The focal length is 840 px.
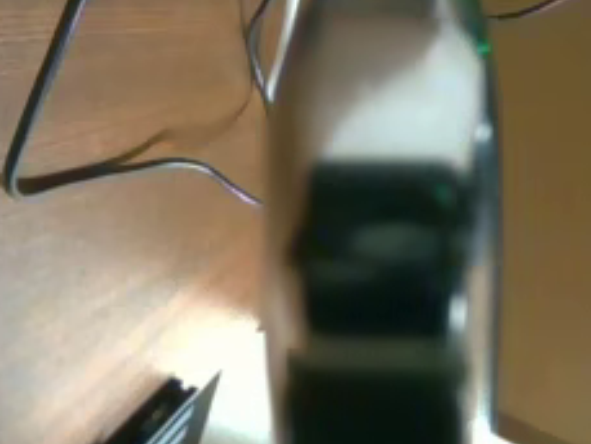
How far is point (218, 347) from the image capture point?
2.400ft

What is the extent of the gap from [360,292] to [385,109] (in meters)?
0.011

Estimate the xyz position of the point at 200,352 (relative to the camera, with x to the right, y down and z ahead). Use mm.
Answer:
(-73, 104, 686)

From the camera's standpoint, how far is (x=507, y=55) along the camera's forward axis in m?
0.788

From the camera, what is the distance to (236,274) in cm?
70.0

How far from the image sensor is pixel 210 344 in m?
0.713

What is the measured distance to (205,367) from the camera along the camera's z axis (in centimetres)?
72.3

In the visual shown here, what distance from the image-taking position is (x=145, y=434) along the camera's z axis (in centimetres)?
59.9

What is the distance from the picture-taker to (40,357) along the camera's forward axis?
1.375 ft

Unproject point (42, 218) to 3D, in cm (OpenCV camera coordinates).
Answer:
(-10.3, -0.1, 36.7)

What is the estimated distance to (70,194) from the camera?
38.3cm

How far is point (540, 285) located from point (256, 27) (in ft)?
1.528

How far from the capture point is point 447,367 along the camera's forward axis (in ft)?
0.174

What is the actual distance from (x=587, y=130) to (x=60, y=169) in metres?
0.560

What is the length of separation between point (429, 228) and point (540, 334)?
0.844m

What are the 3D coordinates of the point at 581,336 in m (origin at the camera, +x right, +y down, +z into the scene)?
(0.296, 0.119, 0.832)
